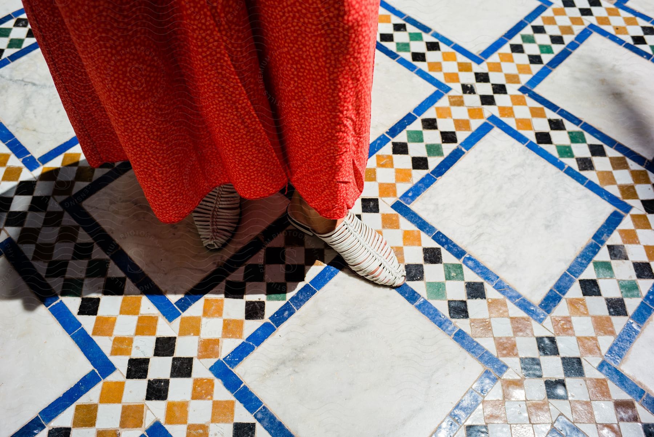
- Grasp planning: width of the white marble tile square seen at (513,212)?
- Approximately 1.0 ft
- how wide is the woven white sandal seen at (361,250), more than 0.2 ft? Answer yes or no.
- Yes
- Taking depth into account, what's the distance between the white marble tile square seen at (513,212) and the woven white sandal seen at (361,250)?
- Approximately 1.0 ft
- How long is the woven white sandal seen at (361,250)?
- Approximately 0.8 ft
